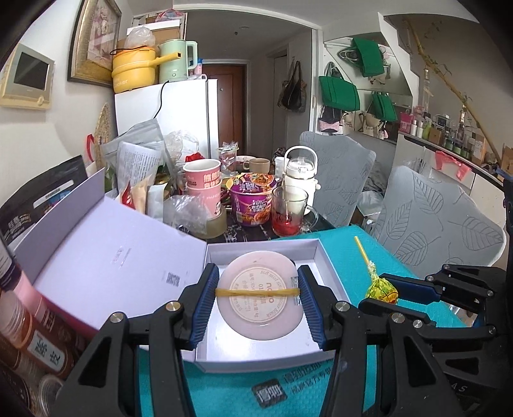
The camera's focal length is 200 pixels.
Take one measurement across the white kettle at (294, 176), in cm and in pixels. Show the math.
Real span ≈ 8.3 cm
Edge pixels: (284, 178), (314, 175)
Apparent span = √((314 − 284)² + (178 − 175)²) = 30 px
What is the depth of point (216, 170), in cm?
41.1
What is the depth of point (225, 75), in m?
2.967
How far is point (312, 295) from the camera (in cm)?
8.6
